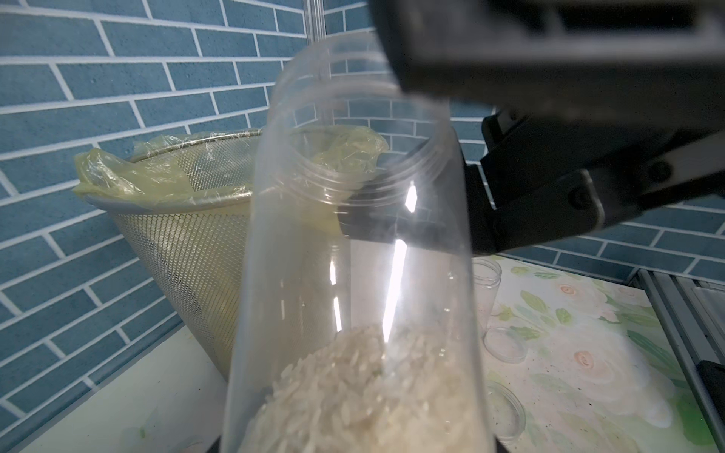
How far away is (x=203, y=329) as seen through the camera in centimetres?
27.5

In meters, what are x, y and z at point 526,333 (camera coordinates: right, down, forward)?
(0.281, 0.138, 0.414)

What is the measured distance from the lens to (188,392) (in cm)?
36.3

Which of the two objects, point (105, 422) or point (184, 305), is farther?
point (105, 422)

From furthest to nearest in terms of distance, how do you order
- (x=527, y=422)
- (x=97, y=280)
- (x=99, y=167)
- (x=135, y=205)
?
(x=97, y=280) > (x=527, y=422) > (x=99, y=167) > (x=135, y=205)

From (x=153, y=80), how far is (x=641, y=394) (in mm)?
790

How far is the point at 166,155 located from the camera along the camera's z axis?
317mm

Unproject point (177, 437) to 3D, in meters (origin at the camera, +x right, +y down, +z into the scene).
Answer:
(-0.220, 0.226, 0.315)

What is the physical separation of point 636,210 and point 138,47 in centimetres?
53.7

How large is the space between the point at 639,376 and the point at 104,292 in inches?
30.71

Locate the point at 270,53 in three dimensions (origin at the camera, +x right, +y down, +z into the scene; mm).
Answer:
(-175, -372, 532)

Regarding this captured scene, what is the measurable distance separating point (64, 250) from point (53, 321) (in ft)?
0.309

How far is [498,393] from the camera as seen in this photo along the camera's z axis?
0.339 metres

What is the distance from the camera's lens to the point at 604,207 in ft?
0.249

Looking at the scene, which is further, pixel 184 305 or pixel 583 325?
pixel 583 325

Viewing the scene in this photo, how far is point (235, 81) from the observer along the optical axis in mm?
482

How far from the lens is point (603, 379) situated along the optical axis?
348mm

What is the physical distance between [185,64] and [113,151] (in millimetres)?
169

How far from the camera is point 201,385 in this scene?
1.216ft

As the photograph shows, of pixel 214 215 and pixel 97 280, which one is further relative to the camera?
pixel 97 280

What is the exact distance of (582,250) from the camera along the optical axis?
1.825 ft

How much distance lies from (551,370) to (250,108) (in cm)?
67.5

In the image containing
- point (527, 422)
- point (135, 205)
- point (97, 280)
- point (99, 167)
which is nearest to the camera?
point (135, 205)
